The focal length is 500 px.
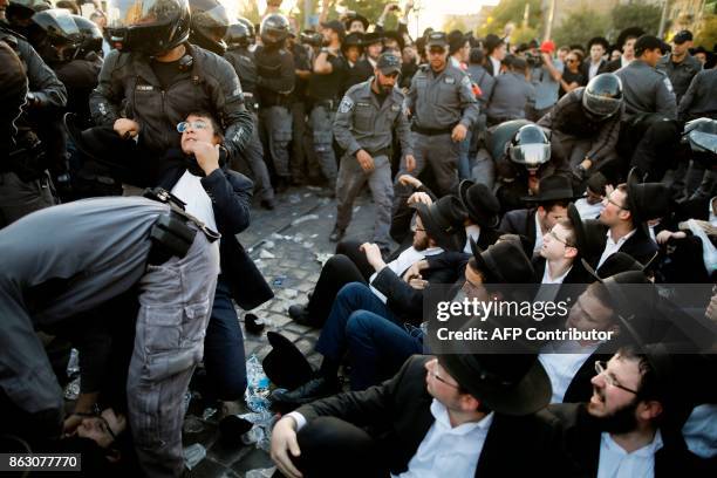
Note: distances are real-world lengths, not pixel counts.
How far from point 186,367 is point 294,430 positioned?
62cm

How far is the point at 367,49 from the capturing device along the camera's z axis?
8.23m

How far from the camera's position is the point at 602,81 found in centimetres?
524

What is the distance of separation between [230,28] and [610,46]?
1060cm

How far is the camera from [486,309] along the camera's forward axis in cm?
268

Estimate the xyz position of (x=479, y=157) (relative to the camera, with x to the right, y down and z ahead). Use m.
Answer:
(1.34, -0.90, 5.58)

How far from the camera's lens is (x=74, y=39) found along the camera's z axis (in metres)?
4.95

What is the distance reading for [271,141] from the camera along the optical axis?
24.4ft

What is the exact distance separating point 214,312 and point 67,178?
9.10ft

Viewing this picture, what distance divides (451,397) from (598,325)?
1.12 meters

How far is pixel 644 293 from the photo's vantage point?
2529 mm

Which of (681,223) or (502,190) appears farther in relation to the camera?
(502,190)

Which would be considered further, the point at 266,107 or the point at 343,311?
the point at 266,107

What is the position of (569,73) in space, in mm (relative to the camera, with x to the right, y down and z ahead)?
(4590, -3598, 10953)

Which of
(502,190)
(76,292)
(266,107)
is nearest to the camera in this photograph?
(76,292)

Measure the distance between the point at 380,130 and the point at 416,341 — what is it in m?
3.16

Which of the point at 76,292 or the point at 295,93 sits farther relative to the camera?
the point at 295,93

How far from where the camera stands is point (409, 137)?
6008 mm

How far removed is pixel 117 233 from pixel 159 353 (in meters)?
0.58

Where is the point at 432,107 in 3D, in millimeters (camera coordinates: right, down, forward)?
(931, -1650, 6316)

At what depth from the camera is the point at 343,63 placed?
777cm

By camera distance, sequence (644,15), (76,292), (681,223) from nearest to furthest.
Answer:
(76,292) < (681,223) < (644,15)

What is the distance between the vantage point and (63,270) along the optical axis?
6.43 ft
